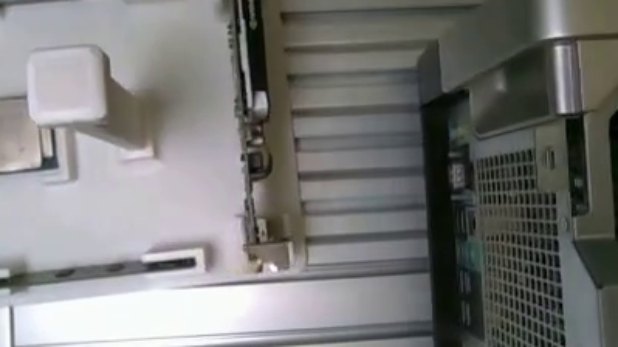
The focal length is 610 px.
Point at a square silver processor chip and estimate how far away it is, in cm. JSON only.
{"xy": [2, 140], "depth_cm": 35.1}
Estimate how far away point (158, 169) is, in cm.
36.4
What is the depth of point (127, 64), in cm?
36.7
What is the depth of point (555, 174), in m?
0.232
